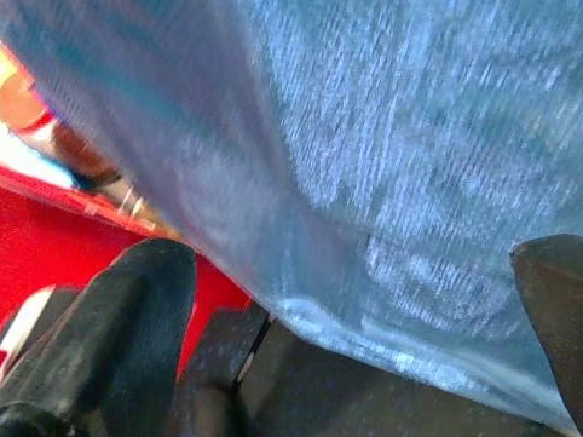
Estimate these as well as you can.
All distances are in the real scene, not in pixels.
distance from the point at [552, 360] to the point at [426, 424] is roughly 58.0 centimeters
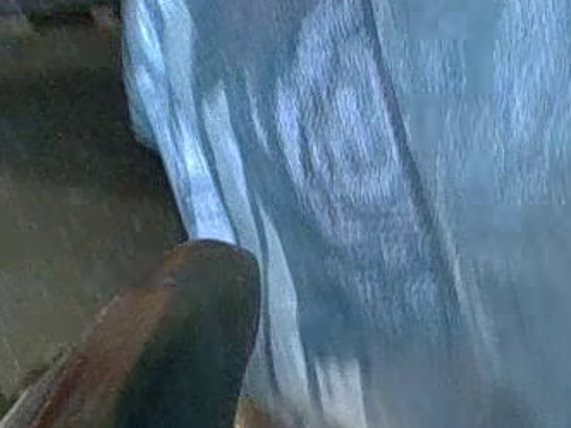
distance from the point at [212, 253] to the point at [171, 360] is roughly 2.5 centimeters
